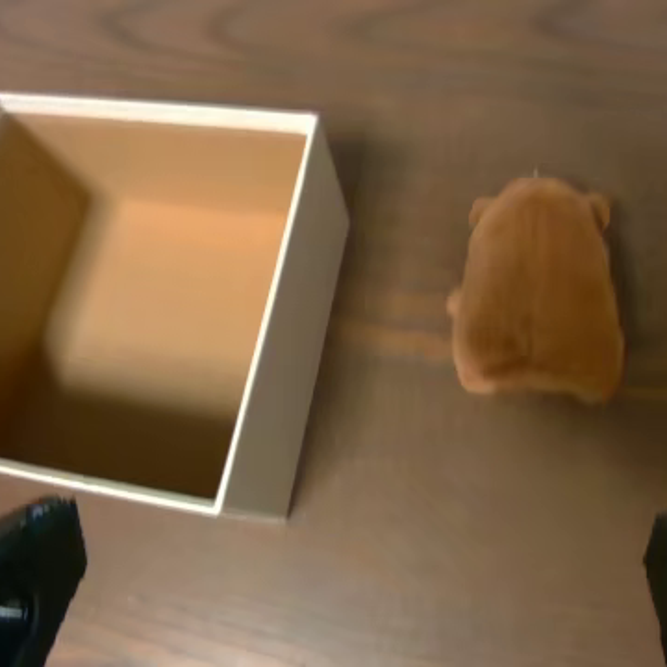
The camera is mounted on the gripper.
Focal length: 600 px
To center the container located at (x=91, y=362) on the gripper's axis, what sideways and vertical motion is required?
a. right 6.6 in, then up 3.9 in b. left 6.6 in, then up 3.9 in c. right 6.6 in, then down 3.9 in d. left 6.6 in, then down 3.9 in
d
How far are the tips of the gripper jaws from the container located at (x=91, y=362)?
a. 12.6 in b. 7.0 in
a
